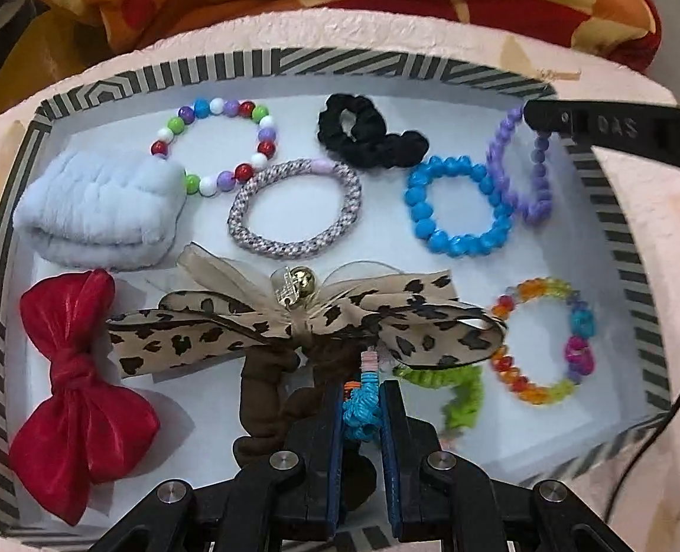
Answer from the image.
Q1. From the camera's viewpoint, is the brown scrunchie at (260, 392) closer in than the green scrunchie at (458, 395)?
A1. yep

Q2. Camera-to-spot at pixel (215, 248) range (cm)?
A2. 15.8 centimeters

Q3. The spot at pixel (371, 10) and the spot at pixel (532, 273): which of them is farther from the lens?
A3. the spot at pixel (371, 10)

